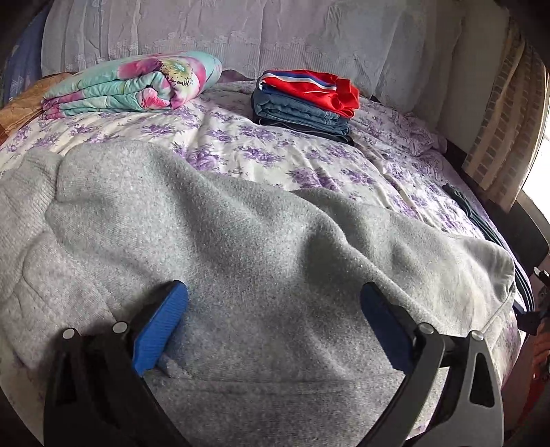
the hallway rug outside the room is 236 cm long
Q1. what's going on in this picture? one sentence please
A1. two black grippers are at a grey piece of clothing spread out on a bed with a floral sheet, with folded fabrics further back.

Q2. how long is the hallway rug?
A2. 236 cm

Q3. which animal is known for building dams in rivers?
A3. beavers are known for building dams in rivers.

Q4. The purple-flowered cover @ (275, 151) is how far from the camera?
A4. The range from the camera to the purple-flowered cover @ (275, 151) is 31.3 centimetres.

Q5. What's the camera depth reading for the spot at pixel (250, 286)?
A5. In camera coordinates, the spot at pixel (250, 286) has a depth of 10.6 centimetres.

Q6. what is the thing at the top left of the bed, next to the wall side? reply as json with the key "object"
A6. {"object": "folded turquoise and pink floral cloth"}

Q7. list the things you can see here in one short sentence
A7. there's a grey garment, a bed with a floral sheet, a folded flowery cloth, a stack of folded clothes, curtains and two black grippers.

